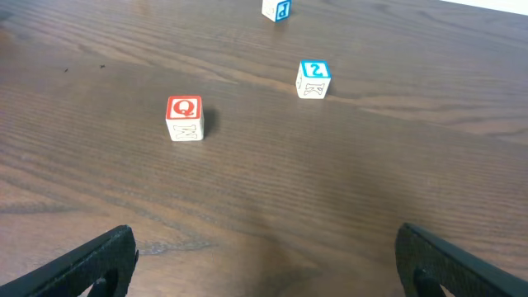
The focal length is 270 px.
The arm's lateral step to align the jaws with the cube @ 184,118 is 3 inches left.
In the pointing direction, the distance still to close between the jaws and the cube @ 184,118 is 6 inches.
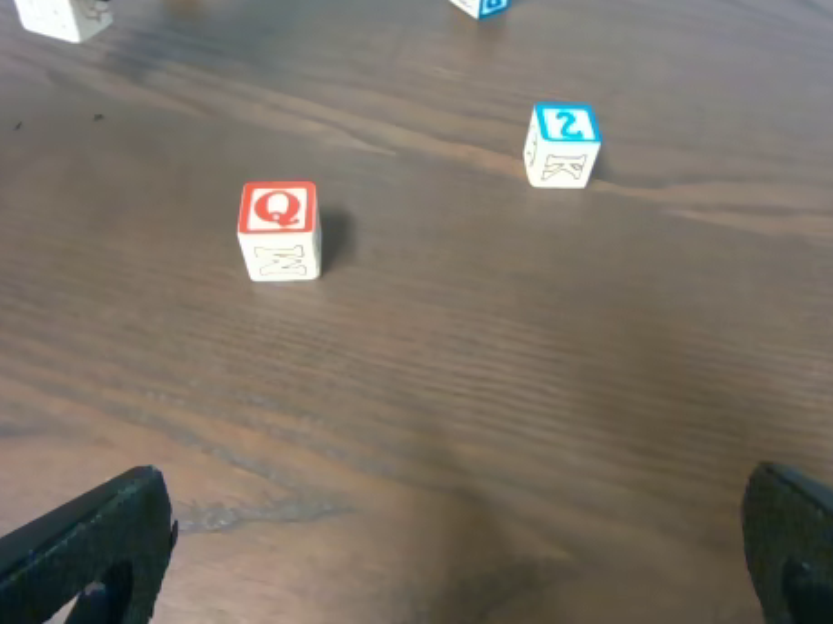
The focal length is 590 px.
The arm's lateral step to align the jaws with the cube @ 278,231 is 3 inches left.
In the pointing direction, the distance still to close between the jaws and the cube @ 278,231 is 6 inches.
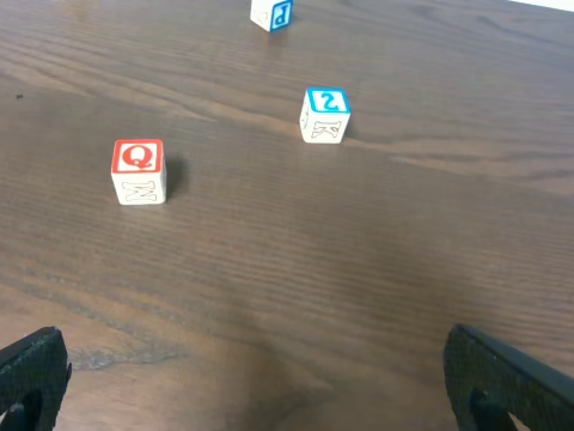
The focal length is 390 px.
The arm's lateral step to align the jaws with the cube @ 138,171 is 3 inches left.
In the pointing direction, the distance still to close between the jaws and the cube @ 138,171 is 6 inches.
